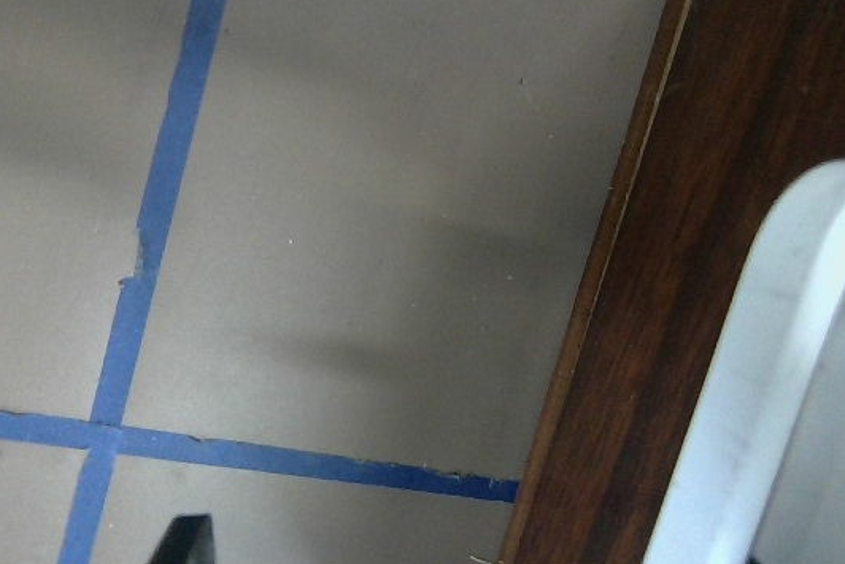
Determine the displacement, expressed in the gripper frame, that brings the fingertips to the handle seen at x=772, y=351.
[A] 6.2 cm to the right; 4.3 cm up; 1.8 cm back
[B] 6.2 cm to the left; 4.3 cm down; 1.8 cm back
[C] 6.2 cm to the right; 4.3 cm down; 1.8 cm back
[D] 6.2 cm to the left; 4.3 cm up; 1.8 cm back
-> A
